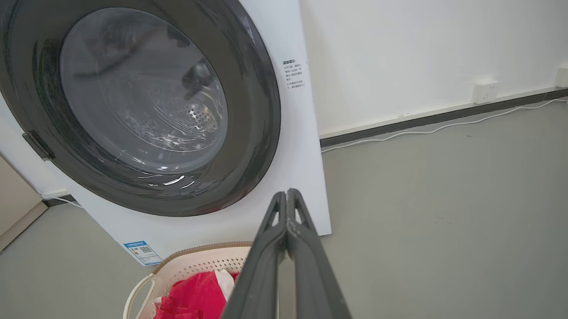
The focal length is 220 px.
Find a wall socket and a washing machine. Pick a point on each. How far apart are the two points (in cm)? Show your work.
Wall socket: pixel (486, 91), depth ~ 81.8 cm
Washing machine: pixel (156, 87), depth ~ 40.5 cm
Offset in the image plane ~ 103.0 cm
Depth offset = 81.8 - 40.5 = 41.3 cm
Total distance = sqrt(offset in the image plane**2 + depth offset**2) = sqrt(103.0**2 + 41.3**2) = 111.0 cm
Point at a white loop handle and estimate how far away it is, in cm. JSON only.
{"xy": [148, 278], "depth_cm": 47.9}
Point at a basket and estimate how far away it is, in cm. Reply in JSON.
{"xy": [219, 256], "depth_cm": 50.6}
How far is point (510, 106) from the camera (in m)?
0.838
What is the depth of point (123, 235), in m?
0.580
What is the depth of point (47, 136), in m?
0.392
